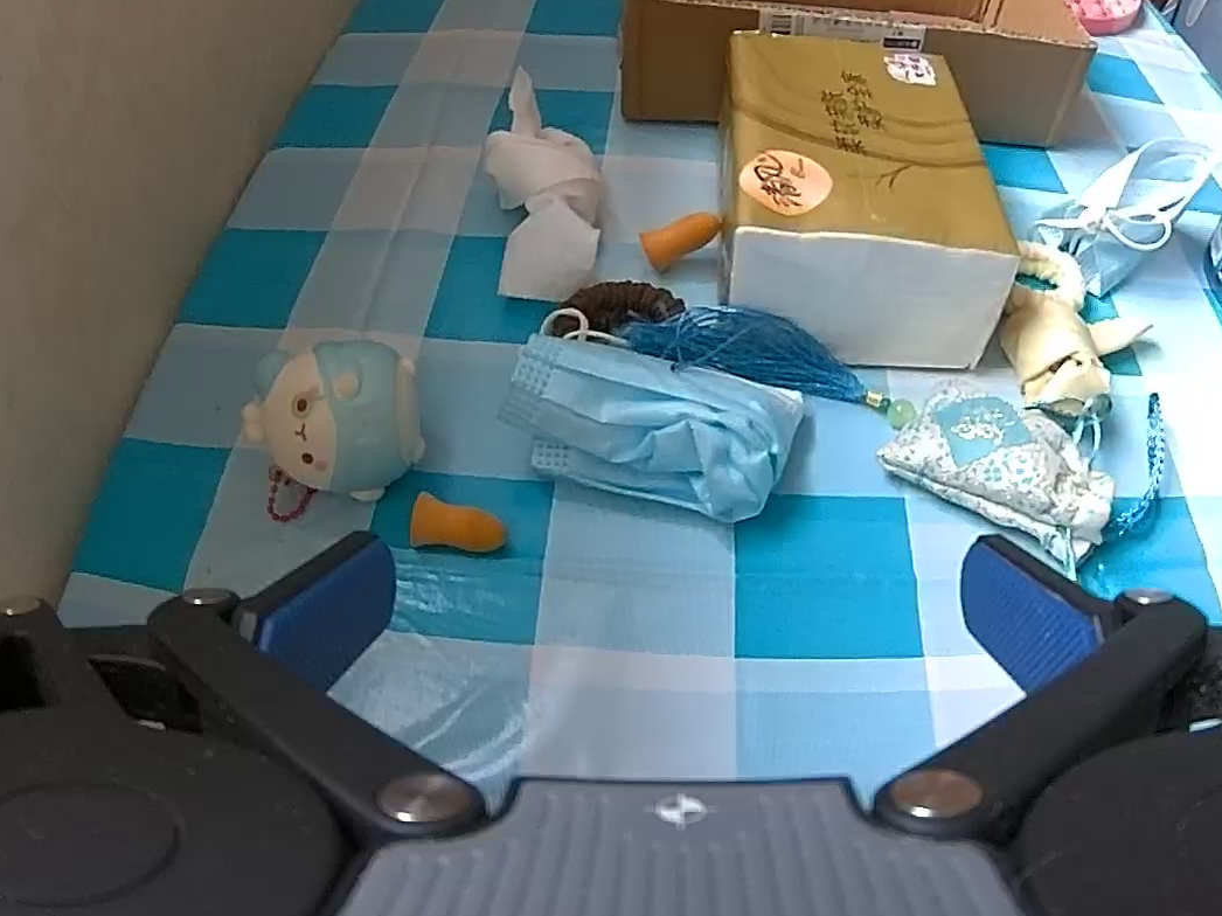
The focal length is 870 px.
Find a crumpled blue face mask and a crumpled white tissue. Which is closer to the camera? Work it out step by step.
Crumpled blue face mask: at (660, 428), depth ~ 24.8 cm
Crumpled white tissue: at (543, 198), depth ~ 32.4 cm
Comparison: 24.8 < 32.4
Closer: crumpled blue face mask
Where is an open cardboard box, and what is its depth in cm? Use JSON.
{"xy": [842, 19], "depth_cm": 35.6}
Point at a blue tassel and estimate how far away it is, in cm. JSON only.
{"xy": [748, 347], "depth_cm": 28.9}
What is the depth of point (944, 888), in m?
0.05
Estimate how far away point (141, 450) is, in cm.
26.3
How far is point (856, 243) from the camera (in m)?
0.26
